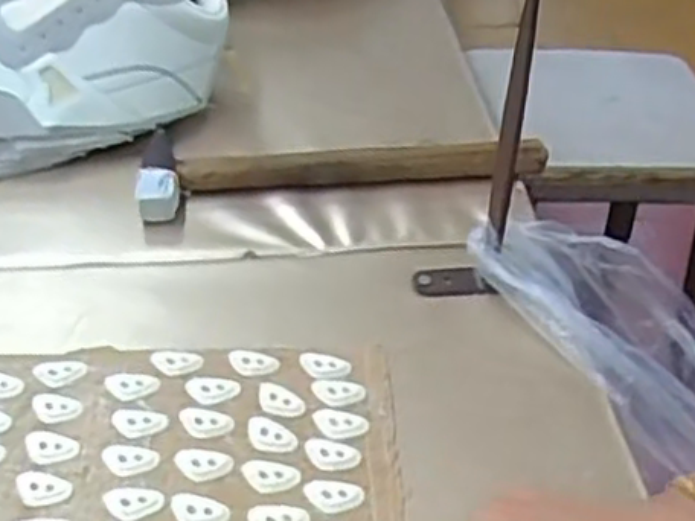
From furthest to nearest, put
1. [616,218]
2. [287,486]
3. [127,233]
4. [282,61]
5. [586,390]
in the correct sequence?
1. [616,218]
2. [282,61]
3. [127,233]
4. [586,390]
5. [287,486]

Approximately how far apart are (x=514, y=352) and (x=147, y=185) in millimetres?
235

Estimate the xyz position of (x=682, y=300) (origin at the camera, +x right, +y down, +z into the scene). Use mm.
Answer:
(212, 26, 636)

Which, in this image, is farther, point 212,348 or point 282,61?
point 282,61

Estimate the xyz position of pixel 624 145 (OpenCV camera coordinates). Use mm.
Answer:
(328, -136, 1187)

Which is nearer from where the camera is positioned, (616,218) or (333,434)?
(333,434)

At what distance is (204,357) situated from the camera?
1.642 ft

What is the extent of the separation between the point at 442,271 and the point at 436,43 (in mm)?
335

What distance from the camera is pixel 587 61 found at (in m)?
1.228

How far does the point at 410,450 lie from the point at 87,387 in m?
0.159

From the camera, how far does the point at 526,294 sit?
20.47 inches

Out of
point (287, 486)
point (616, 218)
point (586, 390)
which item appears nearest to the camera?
point (287, 486)

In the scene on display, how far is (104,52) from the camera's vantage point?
0.620 m

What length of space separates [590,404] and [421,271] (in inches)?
4.76

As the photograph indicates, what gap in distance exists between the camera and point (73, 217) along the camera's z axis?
0.594 m

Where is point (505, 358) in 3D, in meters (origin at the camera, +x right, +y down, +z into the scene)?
(0.081, 0.051, 0.515)

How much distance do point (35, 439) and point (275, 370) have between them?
4.63 inches

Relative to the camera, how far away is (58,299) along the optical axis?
53.4 cm

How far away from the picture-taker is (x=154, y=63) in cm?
63.3

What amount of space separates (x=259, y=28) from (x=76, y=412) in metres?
0.397

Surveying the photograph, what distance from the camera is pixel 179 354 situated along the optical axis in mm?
498

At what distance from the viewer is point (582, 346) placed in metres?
0.513

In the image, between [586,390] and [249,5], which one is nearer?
[586,390]
